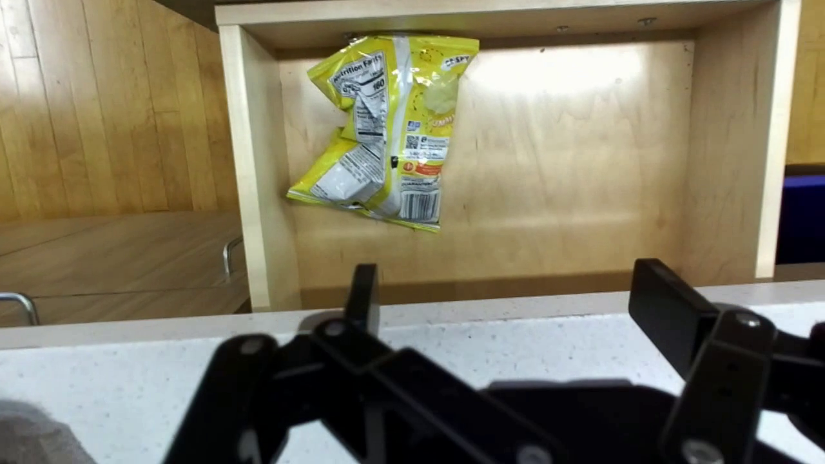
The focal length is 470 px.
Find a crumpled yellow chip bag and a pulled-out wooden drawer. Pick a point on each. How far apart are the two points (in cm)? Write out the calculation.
Crumpled yellow chip bag: pixel (400, 135), depth ≈ 34.7 cm
Pulled-out wooden drawer: pixel (567, 174), depth ≈ 39.9 cm
Gap in the image plane ≈ 14.1 cm
Depth gap = 39.9 − 34.7 = 5.2 cm
Distance = √(gap in the image plane² + depth gap²) = √(14.1² + 5.2²) = 15.0 cm
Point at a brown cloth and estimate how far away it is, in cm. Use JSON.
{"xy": [39, 442], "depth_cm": 26.6}
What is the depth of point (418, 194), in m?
0.374
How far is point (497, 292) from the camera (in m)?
0.416
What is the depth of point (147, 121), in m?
1.075
